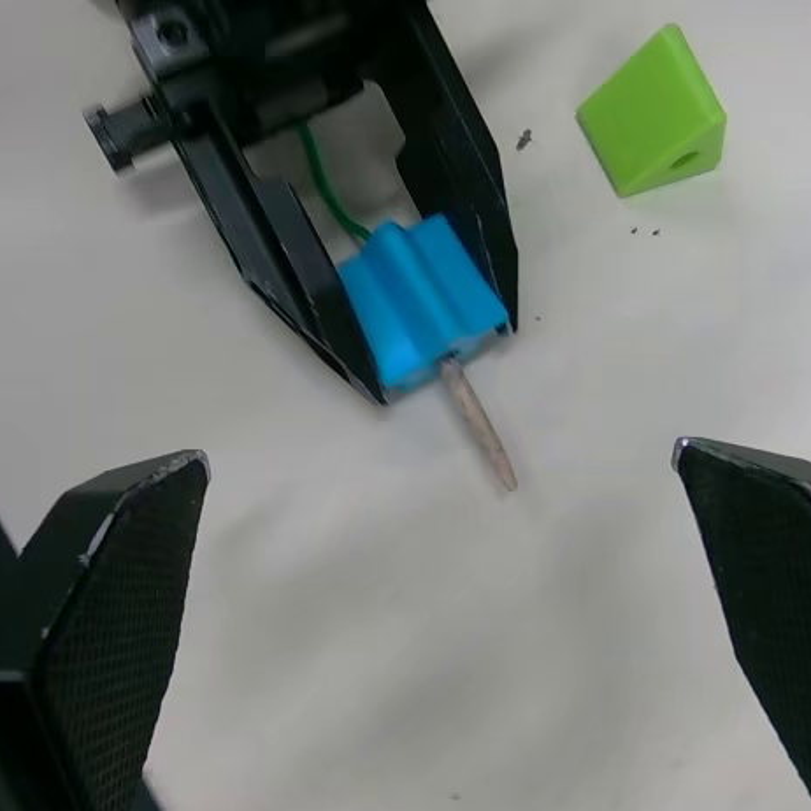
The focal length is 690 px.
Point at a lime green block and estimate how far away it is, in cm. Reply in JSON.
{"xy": [652, 123], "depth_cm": 17.2}
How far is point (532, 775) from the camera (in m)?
0.14
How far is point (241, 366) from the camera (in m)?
0.16
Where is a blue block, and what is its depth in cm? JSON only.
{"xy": [425, 306], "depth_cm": 14.7}
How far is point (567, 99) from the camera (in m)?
0.19
